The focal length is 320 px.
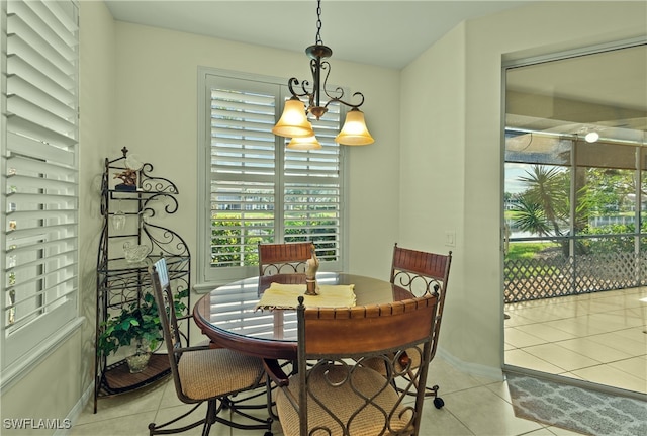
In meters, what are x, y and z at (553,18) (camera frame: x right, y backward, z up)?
(1.63, -2.27, 1.41)

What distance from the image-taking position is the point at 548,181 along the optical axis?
247cm

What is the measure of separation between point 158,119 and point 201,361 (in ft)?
6.51

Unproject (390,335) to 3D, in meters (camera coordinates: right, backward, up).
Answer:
(0.22, -1.07, -0.39)

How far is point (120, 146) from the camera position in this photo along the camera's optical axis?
2564 mm

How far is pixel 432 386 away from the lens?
2.30m

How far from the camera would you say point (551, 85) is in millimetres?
2449

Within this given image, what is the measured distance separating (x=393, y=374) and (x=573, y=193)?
2175mm

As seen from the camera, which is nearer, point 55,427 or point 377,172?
point 55,427

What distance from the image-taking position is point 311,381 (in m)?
1.46

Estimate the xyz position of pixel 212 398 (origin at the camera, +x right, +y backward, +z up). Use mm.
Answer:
(-512, -1479, -833)

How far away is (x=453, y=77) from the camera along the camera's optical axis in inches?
104

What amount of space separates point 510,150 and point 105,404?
3420 millimetres

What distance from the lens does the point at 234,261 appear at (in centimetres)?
285

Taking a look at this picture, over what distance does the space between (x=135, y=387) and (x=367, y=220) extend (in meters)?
2.36

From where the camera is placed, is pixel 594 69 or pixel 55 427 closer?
pixel 55 427

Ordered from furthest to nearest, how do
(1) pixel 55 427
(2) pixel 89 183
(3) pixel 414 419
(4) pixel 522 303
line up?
(4) pixel 522 303 > (2) pixel 89 183 > (1) pixel 55 427 > (3) pixel 414 419

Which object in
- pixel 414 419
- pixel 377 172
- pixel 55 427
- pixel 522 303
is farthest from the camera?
pixel 377 172

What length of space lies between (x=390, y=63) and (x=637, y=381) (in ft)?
10.7

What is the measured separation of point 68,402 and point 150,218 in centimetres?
131

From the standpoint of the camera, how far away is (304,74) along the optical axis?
305 centimetres

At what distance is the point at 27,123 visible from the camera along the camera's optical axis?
143cm

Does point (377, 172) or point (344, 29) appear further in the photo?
point (377, 172)
